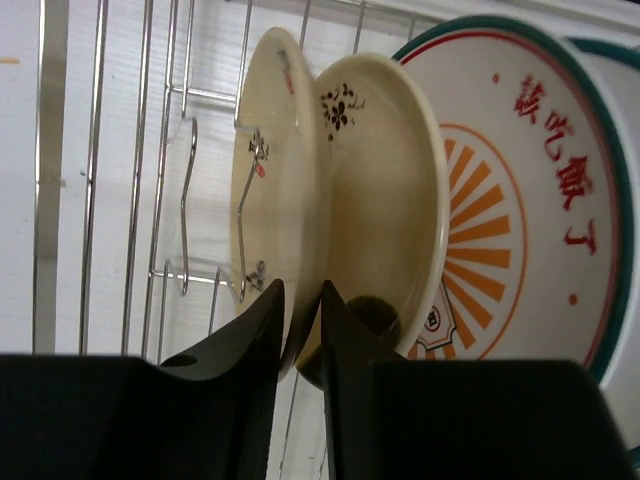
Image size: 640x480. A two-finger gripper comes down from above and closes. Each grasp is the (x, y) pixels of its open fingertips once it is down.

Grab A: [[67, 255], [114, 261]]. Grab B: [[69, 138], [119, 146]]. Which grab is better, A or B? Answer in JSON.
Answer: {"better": "A", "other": "off_balance"}

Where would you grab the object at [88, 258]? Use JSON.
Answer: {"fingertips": [[70, 231], [114, 239]]}

